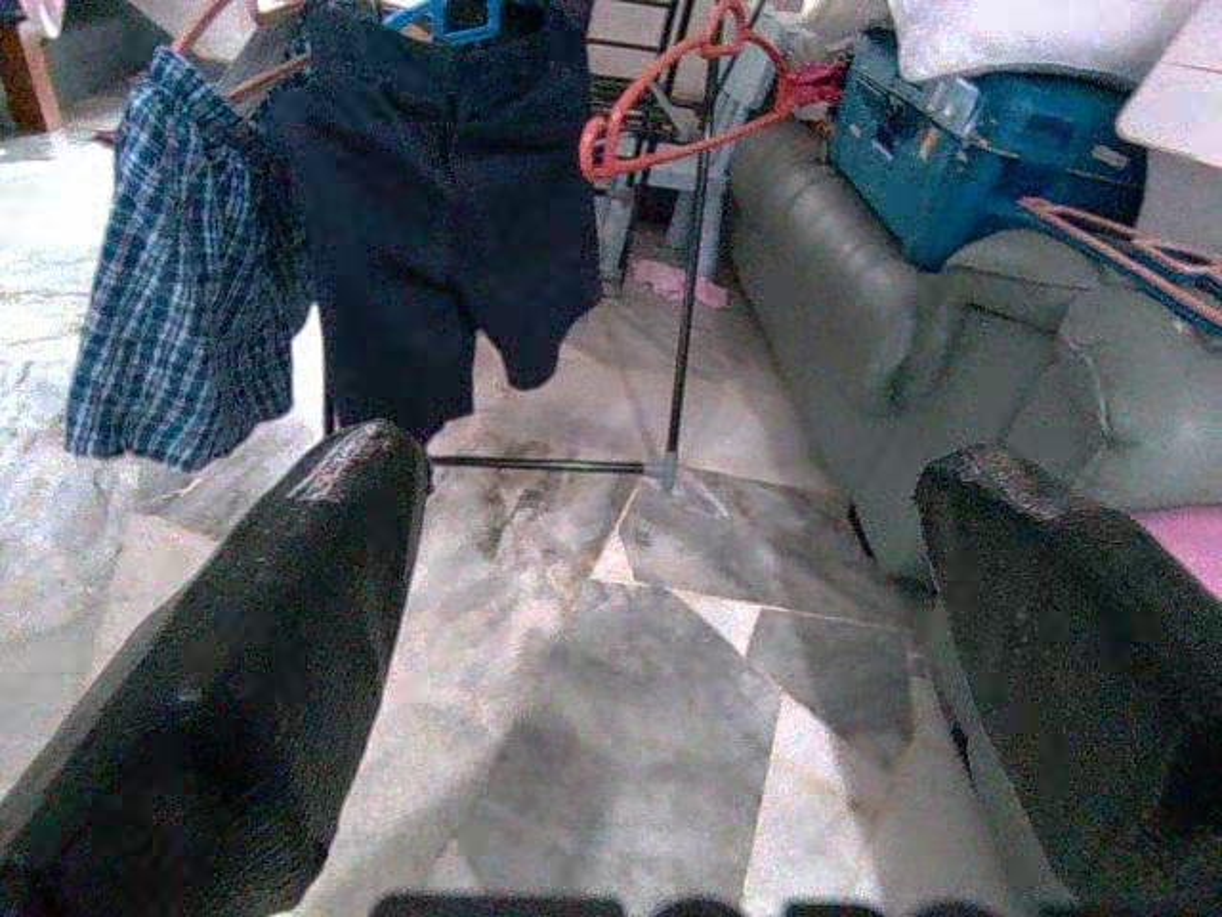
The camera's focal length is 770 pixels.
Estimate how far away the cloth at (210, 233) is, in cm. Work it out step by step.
True size ≈ 28.0 cm
Edges: (168, 462), (233, 111)
Size in the image = √((233 - 168)² + (462 - 111)²) = 357 px
Depth = focal length · true size / size in the image = 770 · 28.0 / 357 = 60.4 cm
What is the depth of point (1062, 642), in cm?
7.3
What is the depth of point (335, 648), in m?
0.072
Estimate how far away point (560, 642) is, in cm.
102.4
